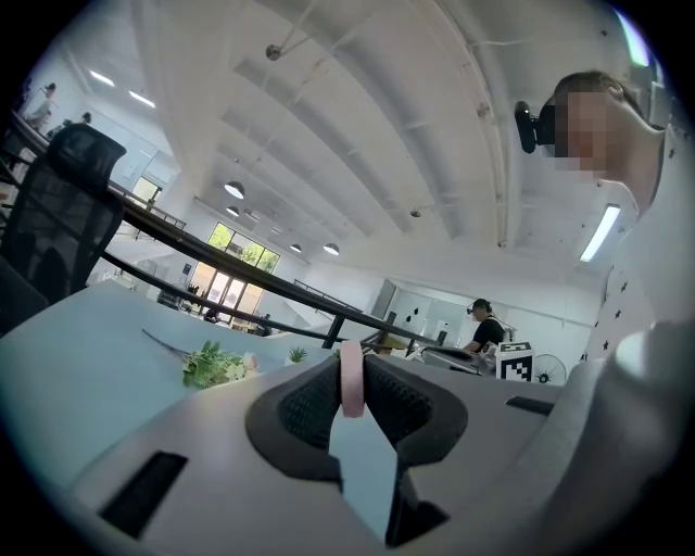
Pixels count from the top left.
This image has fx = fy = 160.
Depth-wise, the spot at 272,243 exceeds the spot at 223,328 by 5.75 metres.
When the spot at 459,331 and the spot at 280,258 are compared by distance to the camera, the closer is the spot at 459,331.
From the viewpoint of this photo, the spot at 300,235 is 6.96 metres away.
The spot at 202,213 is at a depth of 4.72 metres.
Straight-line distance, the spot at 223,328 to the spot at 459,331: 5.35 metres.
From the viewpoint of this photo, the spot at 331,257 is 6.73 metres away.
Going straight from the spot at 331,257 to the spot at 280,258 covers 2.19 metres.
